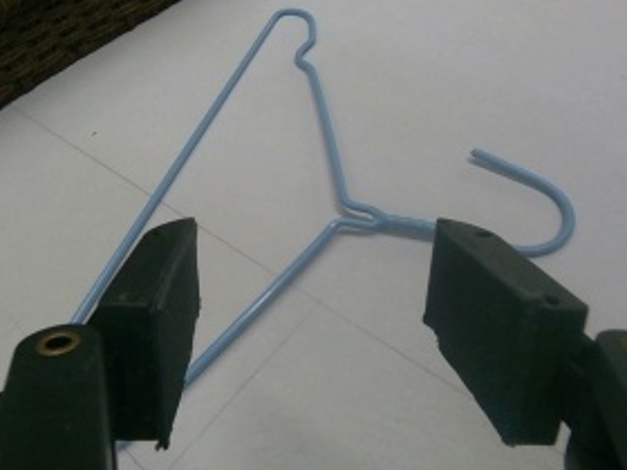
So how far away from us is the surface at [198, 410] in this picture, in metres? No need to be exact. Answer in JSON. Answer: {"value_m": 0.18}
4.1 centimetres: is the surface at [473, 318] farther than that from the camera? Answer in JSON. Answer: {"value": true}
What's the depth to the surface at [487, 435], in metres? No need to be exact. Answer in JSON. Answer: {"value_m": 0.17}
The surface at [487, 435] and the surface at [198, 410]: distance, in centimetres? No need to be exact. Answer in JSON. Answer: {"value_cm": 10}
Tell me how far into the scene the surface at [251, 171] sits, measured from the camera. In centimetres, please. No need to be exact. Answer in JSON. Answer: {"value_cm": 26}
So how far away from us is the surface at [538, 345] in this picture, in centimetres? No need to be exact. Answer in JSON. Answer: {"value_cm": 7}
